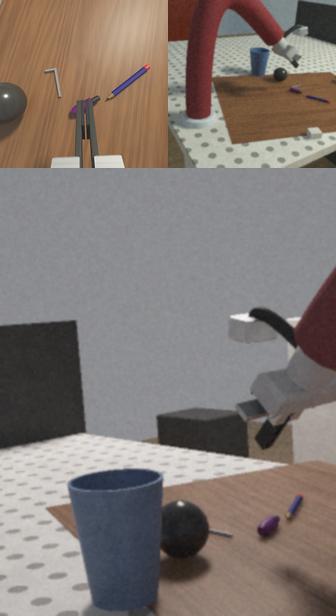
(1) Let me know the depth of the hex key at (56, 79).
Solution: 0.21 meters
(2) Let me know the depth of the ball at (2, 103).
Solution: 0.15 meters
(3) Let me know the depth of the pencil at (129, 81).
Solution: 0.21 meters
(4) Let me know the depth of pixel (21, 100).
Solution: 0.16 meters
(5) Let me know the depth of pixel (56, 90).
Solution: 0.21 meters
(6) Let me know the depth of pixel (148, 120).
Solution: 0.20 meters
